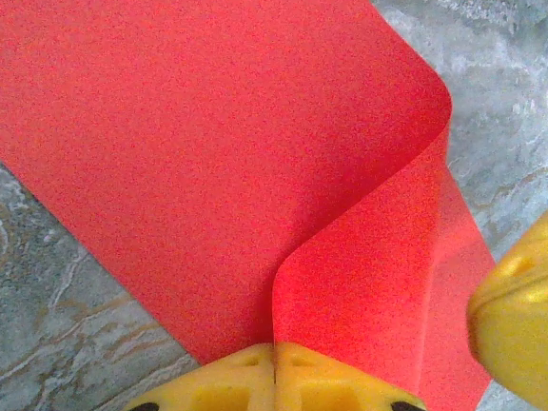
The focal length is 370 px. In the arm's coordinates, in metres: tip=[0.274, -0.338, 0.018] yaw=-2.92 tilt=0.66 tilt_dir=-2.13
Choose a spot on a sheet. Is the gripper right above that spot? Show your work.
Sheet: at (244, 166)
Where the gripper would land: (267, 361)
Offset right in the image ≈ -0.007 m
Offset up in the image ≈ 0.049 m
Image right, in the arm's axes = (cos(yaw), sin(yaw)) = (cos(-2.92), sin(-2.92)) = (-0.976, -0.220)
Image up, in the arm's axes = (-sin(yaw), cos(yaw)) = (0.220, -0.976)
Move = offset right * image right + offset up * image up = -0.007 * (-0.976, -0.220) + 0.049 * (0.220, -0.976) = (0.018, -0.046) m
Goal = tip + move = (0.274, -0.338) + (0.018, -0.046) = (0.292, -0.384) m
Length of the move = sqrt(0.018^2 + (-0.046)^2) = 0.049 m
Lined up (within 0.02 m)? 0.049 >= 0.02, so no
